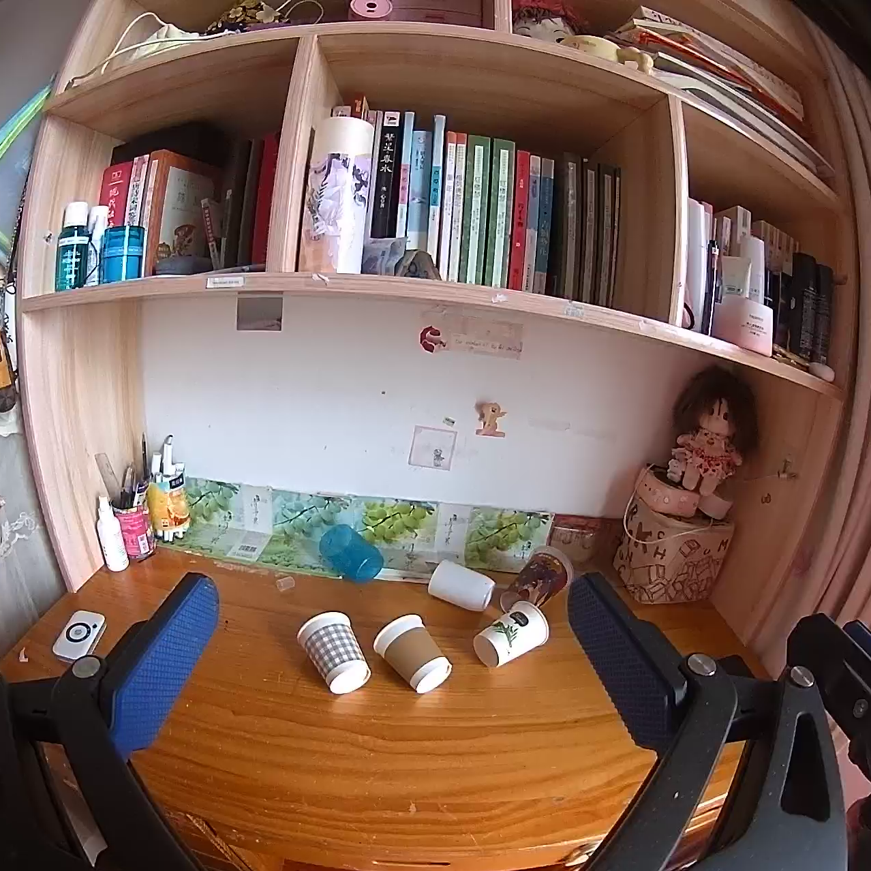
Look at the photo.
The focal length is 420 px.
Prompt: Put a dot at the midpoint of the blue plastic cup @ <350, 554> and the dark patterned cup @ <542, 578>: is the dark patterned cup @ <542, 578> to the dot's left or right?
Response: right

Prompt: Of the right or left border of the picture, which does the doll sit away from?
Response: left

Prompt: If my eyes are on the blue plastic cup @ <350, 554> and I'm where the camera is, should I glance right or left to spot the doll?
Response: right

